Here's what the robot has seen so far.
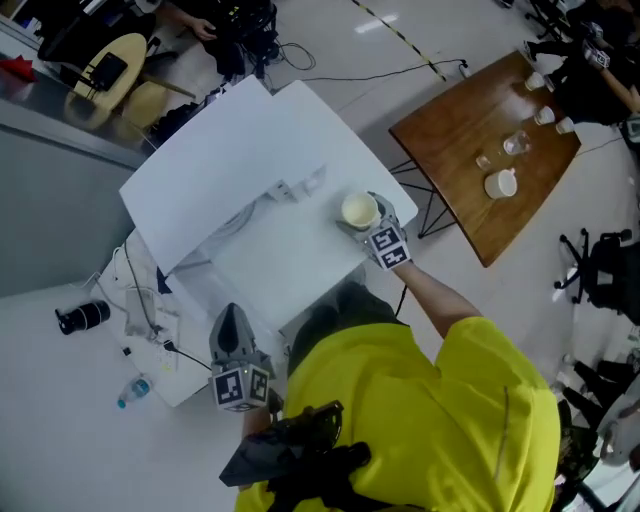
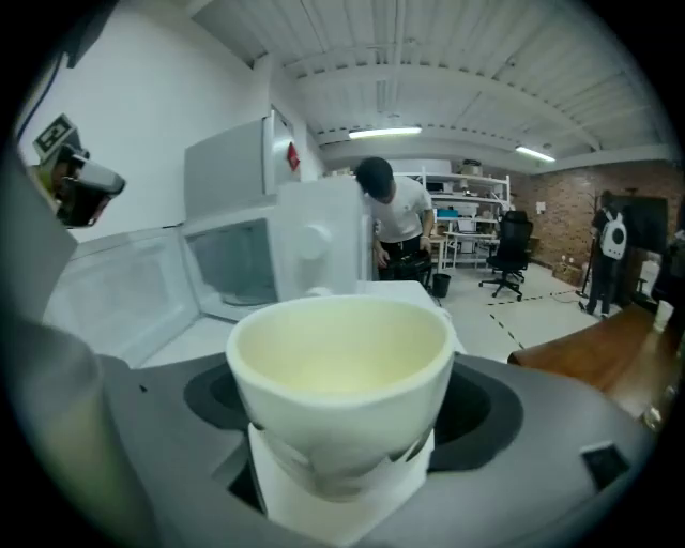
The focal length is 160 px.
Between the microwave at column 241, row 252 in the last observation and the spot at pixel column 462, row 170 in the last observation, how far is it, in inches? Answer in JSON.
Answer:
{"result_in": 160.6}
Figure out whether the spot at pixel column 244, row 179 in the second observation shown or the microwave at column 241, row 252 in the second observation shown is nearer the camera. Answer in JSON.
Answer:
{"result": "microwave at column 241, row 252 in the second observation shown"}
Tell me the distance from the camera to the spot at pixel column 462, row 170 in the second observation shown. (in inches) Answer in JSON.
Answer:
{"result_in": 102.5}
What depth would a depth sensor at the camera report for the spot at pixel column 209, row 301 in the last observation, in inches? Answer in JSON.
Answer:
{"result_in": 14.1}
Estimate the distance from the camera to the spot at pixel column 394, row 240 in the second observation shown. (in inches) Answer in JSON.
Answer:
{"result_in": 48.4}
